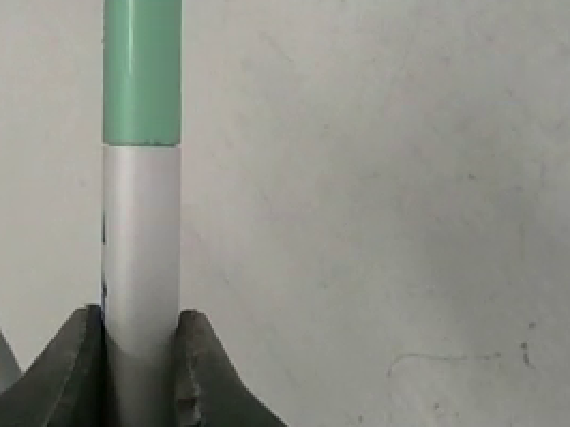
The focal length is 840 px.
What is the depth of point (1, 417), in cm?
9.6
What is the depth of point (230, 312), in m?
0.280
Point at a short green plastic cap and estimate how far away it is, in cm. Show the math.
Pixel: (142, 20)
Edges: (103, 43), (181, 43)
Span in pixels = 181 - 103 = 78 px
Actual span ~ 1.2 cm
Depth = focal length * actual span / span in pixels = 840 * 1.2 / 78 = 12.9 cm
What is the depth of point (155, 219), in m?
0.129
